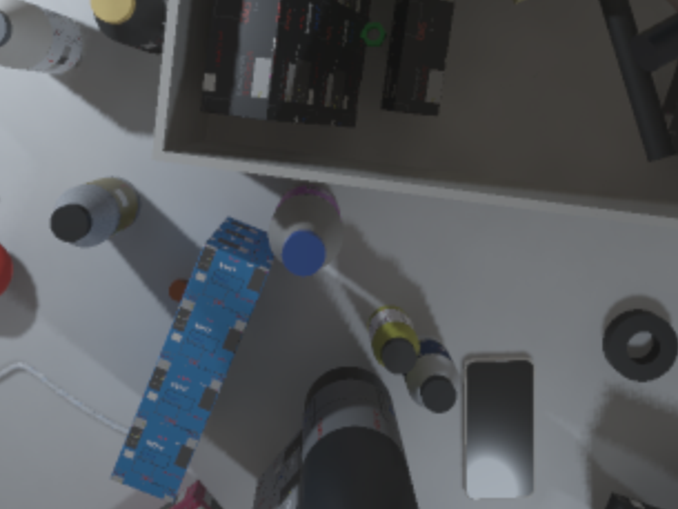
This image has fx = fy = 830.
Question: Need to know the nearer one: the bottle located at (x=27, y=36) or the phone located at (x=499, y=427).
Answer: The bottle sits closer.

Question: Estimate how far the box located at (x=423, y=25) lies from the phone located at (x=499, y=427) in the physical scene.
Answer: It's about 400 mm.

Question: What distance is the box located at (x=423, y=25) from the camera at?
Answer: The depth is 676 mm.

